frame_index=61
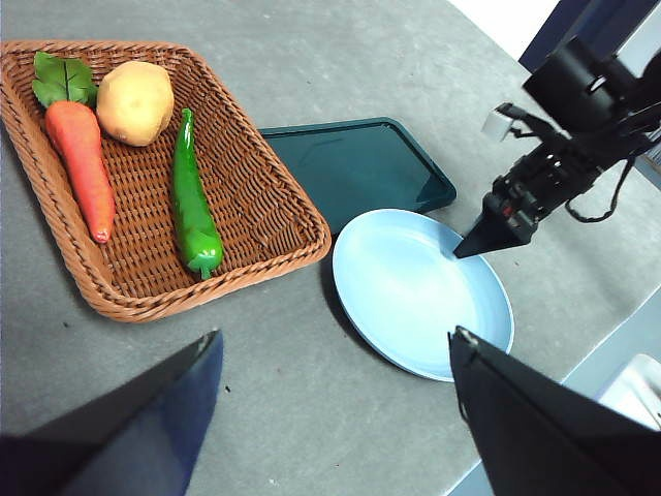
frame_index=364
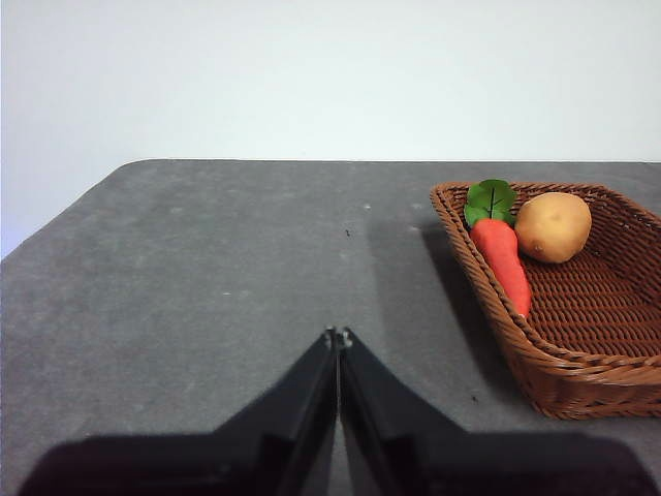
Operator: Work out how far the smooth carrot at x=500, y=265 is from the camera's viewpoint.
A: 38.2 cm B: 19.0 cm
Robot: A
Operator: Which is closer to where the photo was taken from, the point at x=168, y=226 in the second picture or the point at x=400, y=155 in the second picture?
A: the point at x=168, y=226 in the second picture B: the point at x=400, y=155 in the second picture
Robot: A
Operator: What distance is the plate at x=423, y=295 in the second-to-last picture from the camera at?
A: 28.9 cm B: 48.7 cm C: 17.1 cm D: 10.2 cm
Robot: B
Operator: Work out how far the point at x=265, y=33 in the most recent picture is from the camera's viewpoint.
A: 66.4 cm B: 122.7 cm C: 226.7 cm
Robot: A
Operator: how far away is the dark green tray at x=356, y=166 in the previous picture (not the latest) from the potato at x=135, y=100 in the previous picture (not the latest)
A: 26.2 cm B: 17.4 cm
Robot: A
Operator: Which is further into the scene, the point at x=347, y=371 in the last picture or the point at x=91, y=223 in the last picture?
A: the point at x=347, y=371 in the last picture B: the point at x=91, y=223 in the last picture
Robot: B
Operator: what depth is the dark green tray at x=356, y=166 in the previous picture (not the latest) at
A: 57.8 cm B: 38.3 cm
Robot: A
